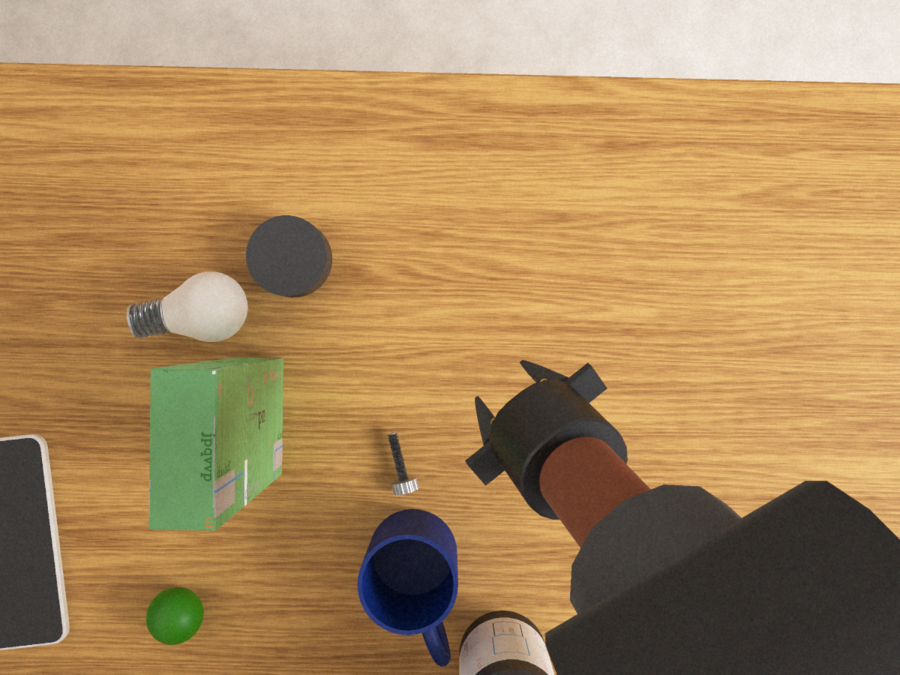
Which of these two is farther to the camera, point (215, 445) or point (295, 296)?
point (295, 296)

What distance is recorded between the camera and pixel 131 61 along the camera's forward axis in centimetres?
126.9

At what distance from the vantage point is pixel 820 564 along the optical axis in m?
0.238

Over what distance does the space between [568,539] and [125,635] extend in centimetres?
34.0

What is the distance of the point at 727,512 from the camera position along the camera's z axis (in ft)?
0.993

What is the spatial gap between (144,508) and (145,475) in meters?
0.025

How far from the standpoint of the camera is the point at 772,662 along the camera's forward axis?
8.89 inches

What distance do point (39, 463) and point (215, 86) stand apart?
1.011 ft

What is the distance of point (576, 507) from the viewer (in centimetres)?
35.4

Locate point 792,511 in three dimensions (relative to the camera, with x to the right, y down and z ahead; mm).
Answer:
(112, 57, 261)

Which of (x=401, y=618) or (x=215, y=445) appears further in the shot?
(x=401, y=618)

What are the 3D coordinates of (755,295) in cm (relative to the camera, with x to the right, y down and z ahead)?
(22.9, -3.2, 59.9)

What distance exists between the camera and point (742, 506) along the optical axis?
23.62 inches

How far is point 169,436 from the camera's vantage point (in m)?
0.428

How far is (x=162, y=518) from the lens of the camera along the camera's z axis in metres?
0.429

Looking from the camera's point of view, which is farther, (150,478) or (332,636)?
(332,636)

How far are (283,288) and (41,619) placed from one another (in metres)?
0.306
